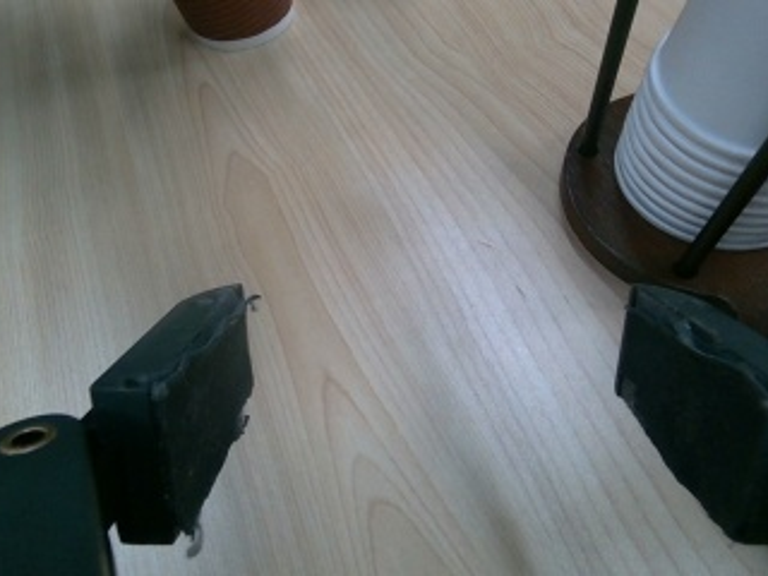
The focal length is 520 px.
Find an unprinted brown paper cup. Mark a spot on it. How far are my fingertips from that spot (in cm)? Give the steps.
Where the fingertips would meet: at (433, 318), depth ~ 11.2 cm
Unprinted brown paper cup: at (234, 25), depth ~ 28.3 cm
Ahead = object depth - fingertip depth = 28.3 - 11.2 = 17.1 cm
Right of the fingertips ~ -9.5 cm
Down from the fingertips ~ -15.0 cm
Total distance = sqrt(ahead**2 + right**2 + down**2) = sqrt(17.1**2 + (-9.5)**2 + (-15.0)**2) = 24.7 cm
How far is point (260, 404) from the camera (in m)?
0.188
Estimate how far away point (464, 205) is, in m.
0.225
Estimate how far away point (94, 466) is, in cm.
6.1
